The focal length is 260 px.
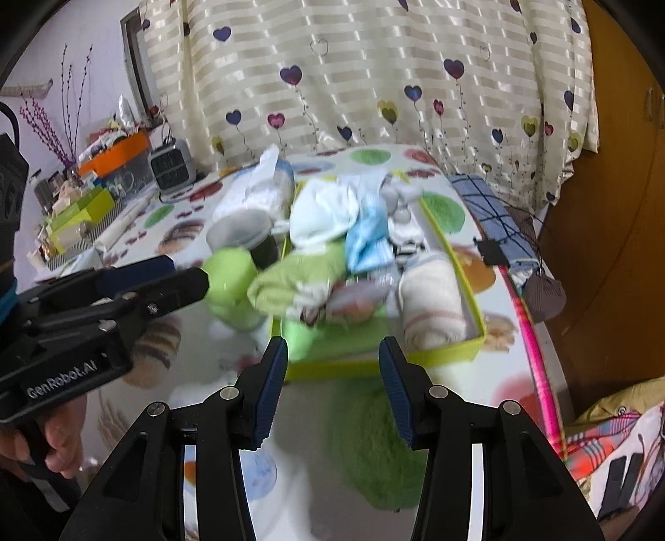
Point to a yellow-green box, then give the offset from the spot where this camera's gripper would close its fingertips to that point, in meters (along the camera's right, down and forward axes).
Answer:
(441,354), offset (0.072, 0.013, 0.024)

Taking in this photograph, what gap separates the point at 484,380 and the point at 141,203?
76.9 cm

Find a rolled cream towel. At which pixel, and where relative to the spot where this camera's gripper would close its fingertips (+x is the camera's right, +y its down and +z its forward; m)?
[432, 304], offset (0.065, -0.020, 0.027)

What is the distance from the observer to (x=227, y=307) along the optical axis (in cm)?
19.1

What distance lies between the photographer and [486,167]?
0.658 meters

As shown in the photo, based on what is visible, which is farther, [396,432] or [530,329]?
[530,329]

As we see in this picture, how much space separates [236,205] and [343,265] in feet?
0.500

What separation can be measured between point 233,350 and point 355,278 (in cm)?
12.6

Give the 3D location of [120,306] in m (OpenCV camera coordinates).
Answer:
(-0.085, 0.011, 0.077)

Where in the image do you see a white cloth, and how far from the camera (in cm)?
[324, 212], 21.0 cm

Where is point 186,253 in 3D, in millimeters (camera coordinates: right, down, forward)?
(-212, -38, 332)

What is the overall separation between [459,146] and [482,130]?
0.096 metres

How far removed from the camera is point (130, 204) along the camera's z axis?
0.630 m

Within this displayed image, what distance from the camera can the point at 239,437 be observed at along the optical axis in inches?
2.49

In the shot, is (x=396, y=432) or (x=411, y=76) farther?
(x=411, y=76)

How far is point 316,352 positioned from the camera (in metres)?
0.188

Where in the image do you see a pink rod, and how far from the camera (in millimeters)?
[536, 362], 152 millimeters

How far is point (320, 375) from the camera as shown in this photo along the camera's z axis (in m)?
0.173

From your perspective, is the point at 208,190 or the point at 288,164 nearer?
the point at 288,164

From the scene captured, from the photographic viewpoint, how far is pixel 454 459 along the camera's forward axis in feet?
0.154

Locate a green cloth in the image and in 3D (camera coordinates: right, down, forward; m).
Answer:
[304, 279], at (-0.017, 0.000, 0.167)

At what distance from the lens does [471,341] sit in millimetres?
145
